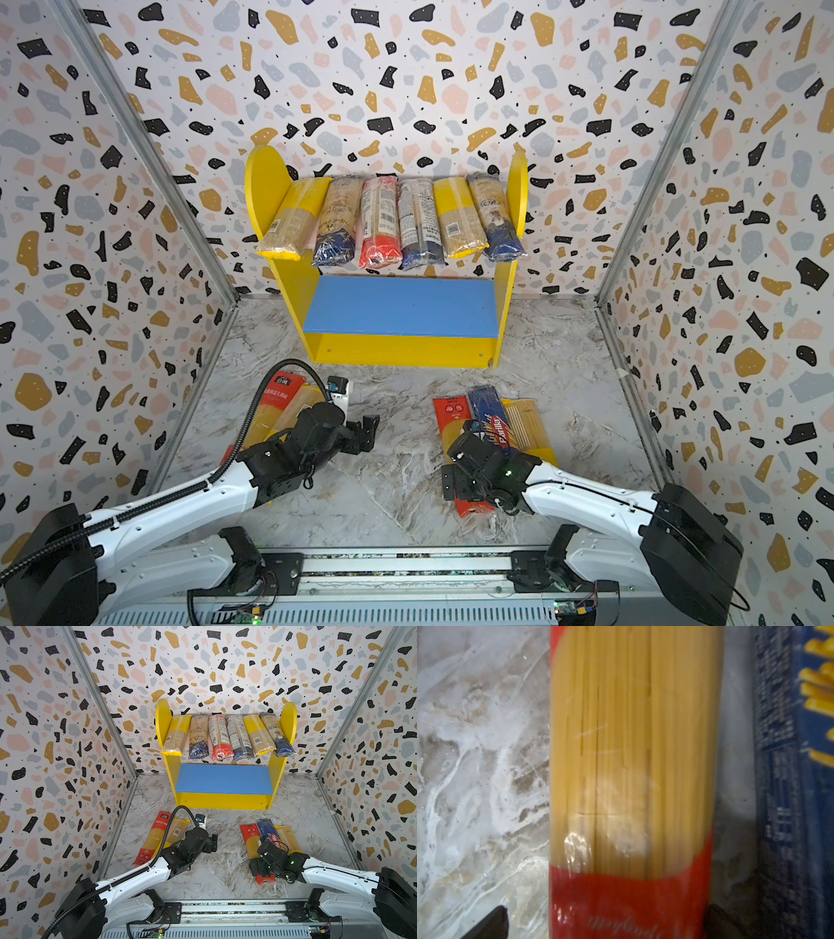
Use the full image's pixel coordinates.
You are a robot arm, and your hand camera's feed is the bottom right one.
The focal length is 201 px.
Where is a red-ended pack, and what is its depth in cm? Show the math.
Location: (631, 748)
Endpoints: (550, 802), (713, 803)
Apparent size = sqrt((713 - 550)**2 + (803 - 802)**2) = 163 px
Real size ~ 7.4 cm
Depth = focal length * real size / apparent size = 201 * 7.4 / 163 = 9.1 cm
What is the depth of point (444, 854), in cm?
13.9
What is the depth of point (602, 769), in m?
0.09
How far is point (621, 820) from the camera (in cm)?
8.4
